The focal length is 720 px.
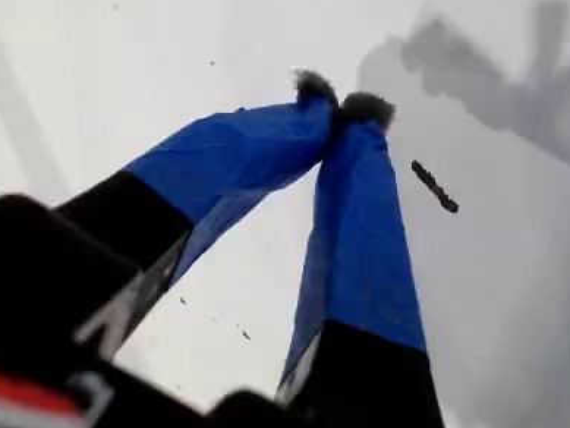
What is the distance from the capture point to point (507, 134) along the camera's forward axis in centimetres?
16.5

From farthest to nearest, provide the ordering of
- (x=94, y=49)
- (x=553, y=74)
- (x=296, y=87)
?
(x=94, y=49) → (x=296, y=87) → (x=553, y=74)

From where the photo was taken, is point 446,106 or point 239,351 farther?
point 239,351

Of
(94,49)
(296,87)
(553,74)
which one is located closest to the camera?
(553,74)

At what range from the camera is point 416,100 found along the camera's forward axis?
181 mm

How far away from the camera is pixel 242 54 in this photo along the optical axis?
0.742ft

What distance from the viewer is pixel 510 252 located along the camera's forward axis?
0.565ft

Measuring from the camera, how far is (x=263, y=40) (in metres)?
0.218

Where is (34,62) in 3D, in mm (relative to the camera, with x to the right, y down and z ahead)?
(-115, -70, 338)

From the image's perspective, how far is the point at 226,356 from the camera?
0.869 ft

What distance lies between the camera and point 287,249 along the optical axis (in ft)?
0.745

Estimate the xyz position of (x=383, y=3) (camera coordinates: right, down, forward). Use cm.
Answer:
(2.5, -5.4, 18.2)

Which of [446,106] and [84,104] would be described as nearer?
[446,106]

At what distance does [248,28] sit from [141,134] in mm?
78

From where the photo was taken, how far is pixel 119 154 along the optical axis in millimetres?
297

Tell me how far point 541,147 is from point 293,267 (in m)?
0.093

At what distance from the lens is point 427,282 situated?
0.193 metres

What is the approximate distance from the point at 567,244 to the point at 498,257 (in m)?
0.019

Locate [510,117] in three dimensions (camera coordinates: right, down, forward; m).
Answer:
(0.052, -0.022, 0.163)

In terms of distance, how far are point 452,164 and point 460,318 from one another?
0.041 m

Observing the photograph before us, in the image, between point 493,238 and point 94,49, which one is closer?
point 493,238

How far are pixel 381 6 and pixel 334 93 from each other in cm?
2.9

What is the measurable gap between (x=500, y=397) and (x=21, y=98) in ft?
0.898
